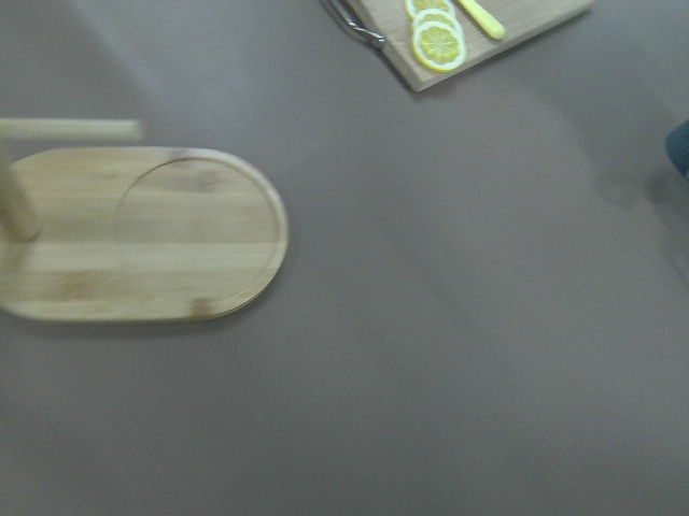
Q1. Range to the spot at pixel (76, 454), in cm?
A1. 31.8 centimeters

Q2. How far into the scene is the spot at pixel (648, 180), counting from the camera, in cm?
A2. 54.6 centimeters

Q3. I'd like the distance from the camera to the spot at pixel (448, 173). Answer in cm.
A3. 47.7 centimeters

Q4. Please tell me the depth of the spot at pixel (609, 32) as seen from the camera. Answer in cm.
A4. 62.3 centimeters

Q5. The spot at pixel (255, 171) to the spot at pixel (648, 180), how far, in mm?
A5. 427 millimeters

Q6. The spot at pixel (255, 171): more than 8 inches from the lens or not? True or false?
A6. true

